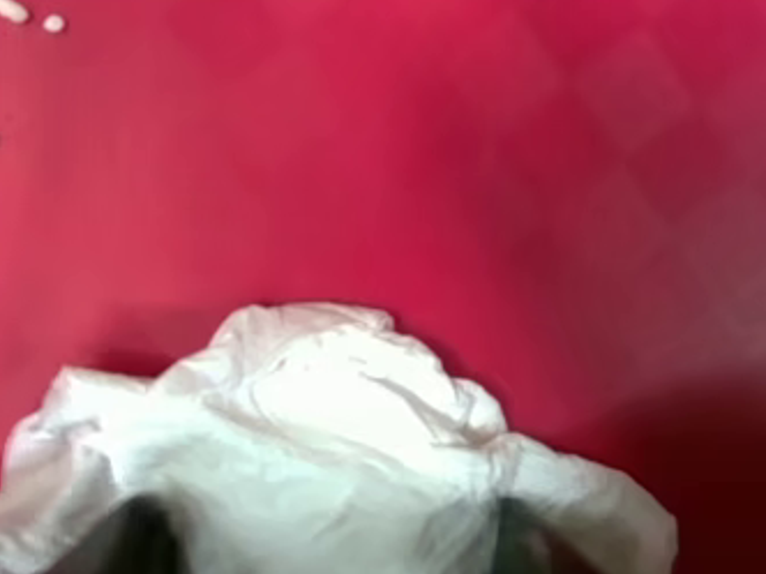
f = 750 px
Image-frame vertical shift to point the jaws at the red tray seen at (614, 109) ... up
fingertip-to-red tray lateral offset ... right 3.9 cm
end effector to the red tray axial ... 2.9 cm
